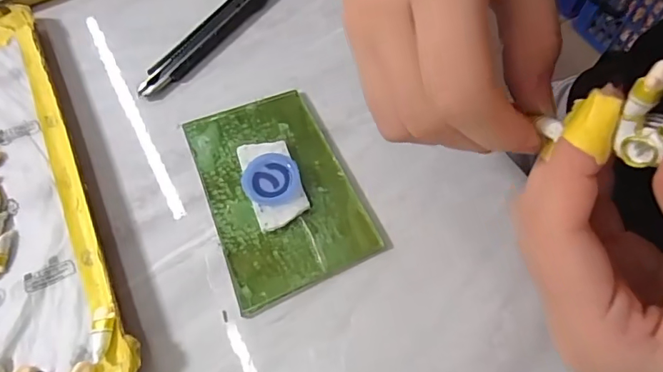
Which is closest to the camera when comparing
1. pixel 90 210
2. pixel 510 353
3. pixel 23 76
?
pixel 510 353

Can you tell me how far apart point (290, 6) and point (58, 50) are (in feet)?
0.460

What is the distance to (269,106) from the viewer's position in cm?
25.3

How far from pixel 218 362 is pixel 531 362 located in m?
0.129

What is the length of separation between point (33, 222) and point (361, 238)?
153 millimetres

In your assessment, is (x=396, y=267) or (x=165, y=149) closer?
(x=396, y=267)

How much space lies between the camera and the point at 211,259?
0.729 feet

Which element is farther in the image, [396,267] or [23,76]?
[23,76]

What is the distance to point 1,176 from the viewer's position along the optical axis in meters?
0.242

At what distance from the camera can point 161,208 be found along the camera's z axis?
0.234 m

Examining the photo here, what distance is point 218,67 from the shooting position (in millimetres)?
271

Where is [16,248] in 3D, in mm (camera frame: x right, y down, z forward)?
(-142, 27, 224)

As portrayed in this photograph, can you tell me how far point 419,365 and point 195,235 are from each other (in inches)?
4.60

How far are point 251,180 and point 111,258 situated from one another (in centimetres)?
7.2

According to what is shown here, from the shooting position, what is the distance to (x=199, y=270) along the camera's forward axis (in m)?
0.220

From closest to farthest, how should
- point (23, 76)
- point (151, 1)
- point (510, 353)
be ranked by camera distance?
point (510, 353)
point (23, 76)
point (151, 1)

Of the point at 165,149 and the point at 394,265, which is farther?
the point at 165,149

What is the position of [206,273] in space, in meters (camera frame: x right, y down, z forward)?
(-0.056, 0.039, 0.219)

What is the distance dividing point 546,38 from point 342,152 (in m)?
0.122

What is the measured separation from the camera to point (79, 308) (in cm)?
21.1

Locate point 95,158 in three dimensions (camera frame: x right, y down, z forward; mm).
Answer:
(-120, -15, 246)

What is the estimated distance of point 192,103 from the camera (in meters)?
0.261

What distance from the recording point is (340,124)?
0.826 ft
